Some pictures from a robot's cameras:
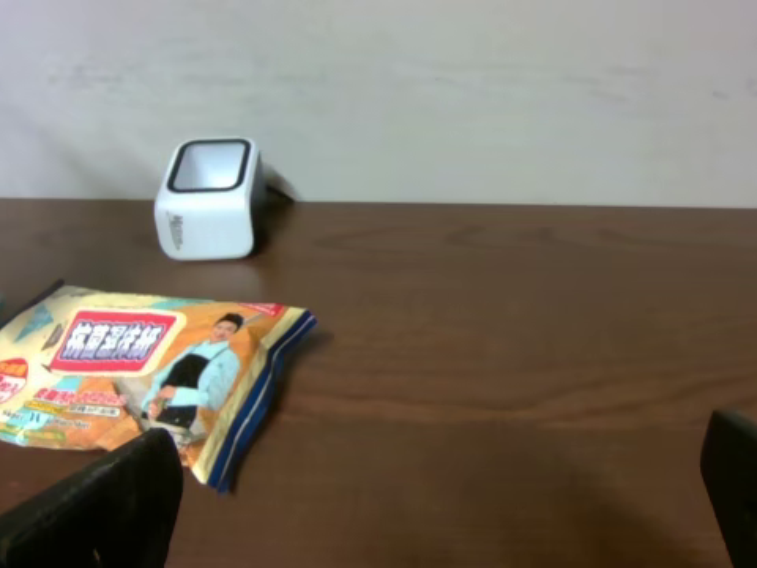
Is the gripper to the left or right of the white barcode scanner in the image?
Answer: Right
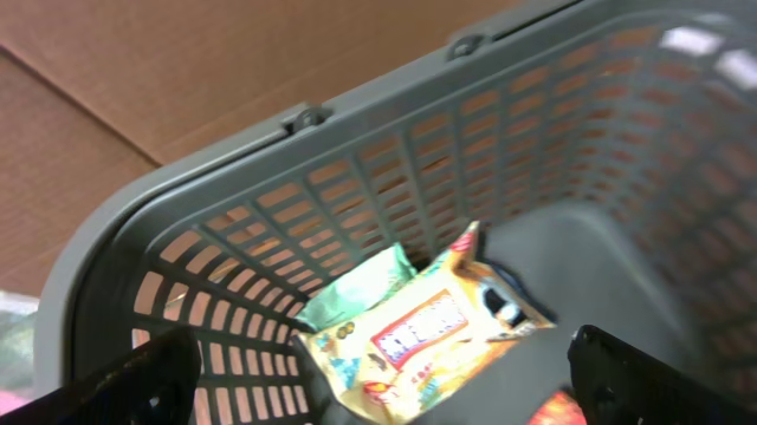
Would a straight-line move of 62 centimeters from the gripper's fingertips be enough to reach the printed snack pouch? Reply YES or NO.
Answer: YES
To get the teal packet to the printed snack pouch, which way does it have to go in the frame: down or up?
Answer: Down
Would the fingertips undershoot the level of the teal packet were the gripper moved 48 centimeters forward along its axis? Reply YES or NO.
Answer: NO
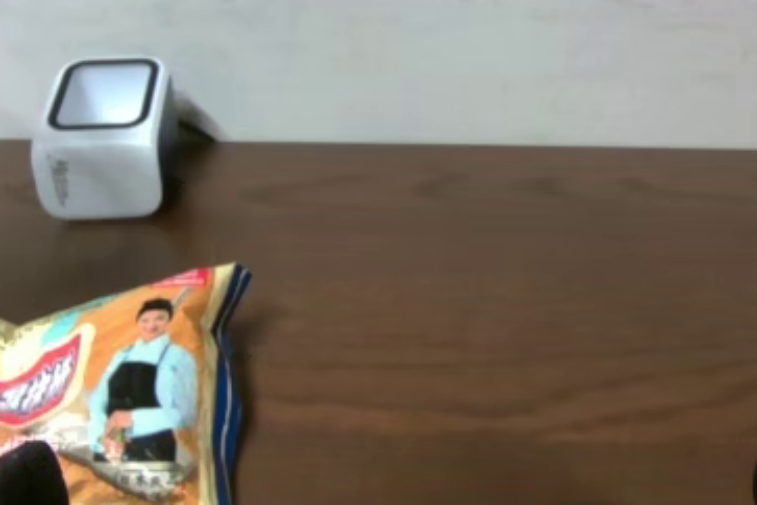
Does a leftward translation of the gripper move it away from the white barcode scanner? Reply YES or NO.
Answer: NO
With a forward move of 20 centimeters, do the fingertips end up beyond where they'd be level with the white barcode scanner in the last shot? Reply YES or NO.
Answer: NO
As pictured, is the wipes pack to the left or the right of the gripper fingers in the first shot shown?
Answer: Left
